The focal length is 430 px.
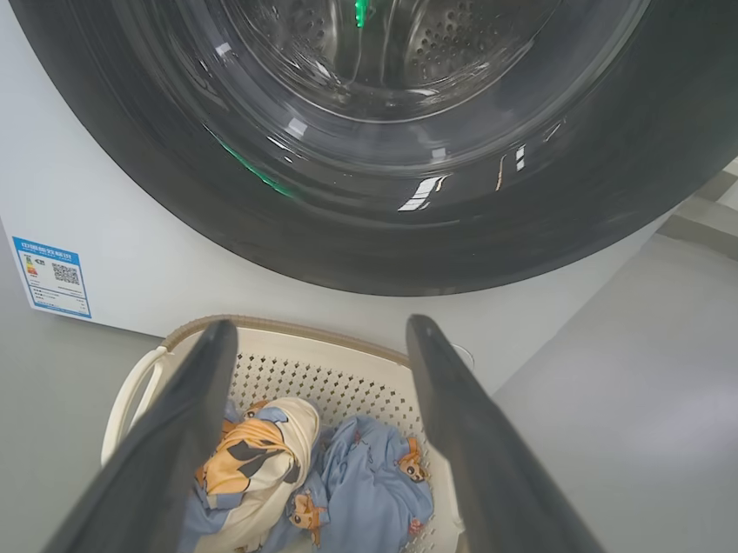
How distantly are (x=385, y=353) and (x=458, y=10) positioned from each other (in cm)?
31.9

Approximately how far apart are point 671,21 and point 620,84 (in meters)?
0.04

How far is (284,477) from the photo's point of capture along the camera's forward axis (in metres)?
0.37

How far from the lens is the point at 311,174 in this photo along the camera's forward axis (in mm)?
327

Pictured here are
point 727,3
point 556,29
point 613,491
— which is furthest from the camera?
point 613,491

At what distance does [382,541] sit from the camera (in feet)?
1.27

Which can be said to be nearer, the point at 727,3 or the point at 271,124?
the point at 727,3

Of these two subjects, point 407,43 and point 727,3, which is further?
point 407,43

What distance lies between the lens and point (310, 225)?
34.2 cm

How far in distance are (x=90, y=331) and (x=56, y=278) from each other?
9.1 centimetres

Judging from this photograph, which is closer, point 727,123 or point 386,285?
point 727,123

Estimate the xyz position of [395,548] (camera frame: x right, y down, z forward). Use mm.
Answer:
(22, 239, 391)

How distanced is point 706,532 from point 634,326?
0.38 metres

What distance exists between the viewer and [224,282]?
43.5 centimetres

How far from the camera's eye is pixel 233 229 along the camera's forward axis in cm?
34.4

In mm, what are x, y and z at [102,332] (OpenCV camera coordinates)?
(-325, 70, 503)

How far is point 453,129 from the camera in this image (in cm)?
34.6

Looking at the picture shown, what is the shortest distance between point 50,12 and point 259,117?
0.14 metres

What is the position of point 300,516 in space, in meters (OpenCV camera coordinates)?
(-0.060, 0.209, 0.379)

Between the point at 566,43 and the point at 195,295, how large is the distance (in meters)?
0.40

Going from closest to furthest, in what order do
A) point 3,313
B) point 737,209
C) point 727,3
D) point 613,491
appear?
point 727,3
point 3,313
point 613,491
point 737,209

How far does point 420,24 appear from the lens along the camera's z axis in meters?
0.32

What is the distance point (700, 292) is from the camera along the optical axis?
108.9 cm
